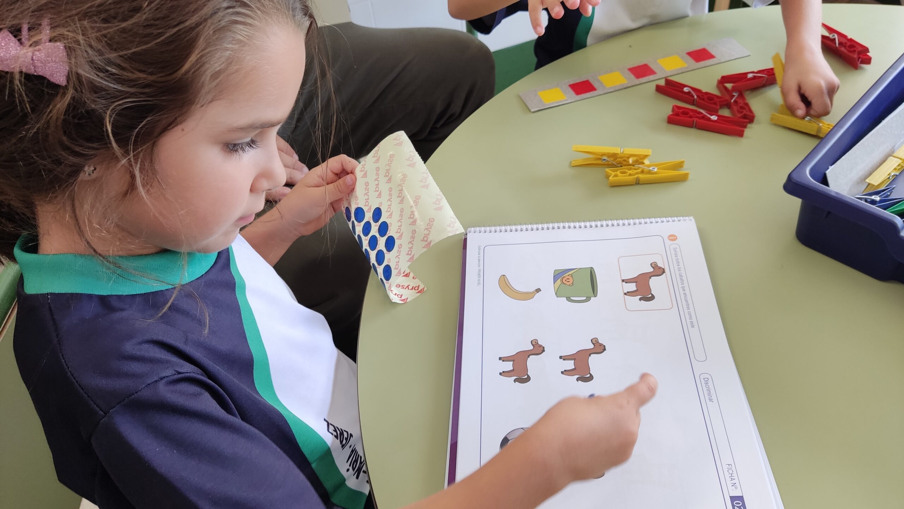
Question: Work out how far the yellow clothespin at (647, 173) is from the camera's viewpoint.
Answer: 64.0 centimetres.

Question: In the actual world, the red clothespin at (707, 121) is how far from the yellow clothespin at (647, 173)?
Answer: 9.4 centimetres.

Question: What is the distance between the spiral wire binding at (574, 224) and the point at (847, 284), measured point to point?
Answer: 21.4 centimetres.

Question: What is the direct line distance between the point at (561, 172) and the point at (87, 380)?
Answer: 42.5 centimetres.

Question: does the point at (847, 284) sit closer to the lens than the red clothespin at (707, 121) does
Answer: Yep.

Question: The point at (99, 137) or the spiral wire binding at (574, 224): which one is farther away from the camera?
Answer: The spiral wire binding at (574, 224).

